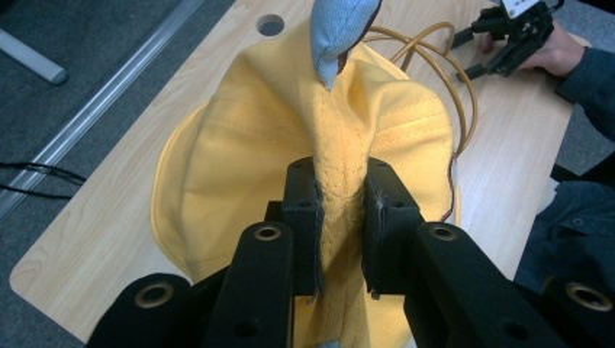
Prompt: If you stretched a string from the point at (54, 70) straight to the point at (530, 123), how long would it be? No need to be exact.
Response: approximately 156 cm

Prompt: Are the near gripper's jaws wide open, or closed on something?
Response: Closed on something

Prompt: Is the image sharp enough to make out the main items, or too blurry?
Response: Sharp enough

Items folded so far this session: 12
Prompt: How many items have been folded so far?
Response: 12 items

Prompt: What is the depth value of the yellow cloth at (341, 189)? No need to be exact.
Response: approximately 9 cm

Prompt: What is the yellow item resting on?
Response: It's resting on a light wood tabletop.

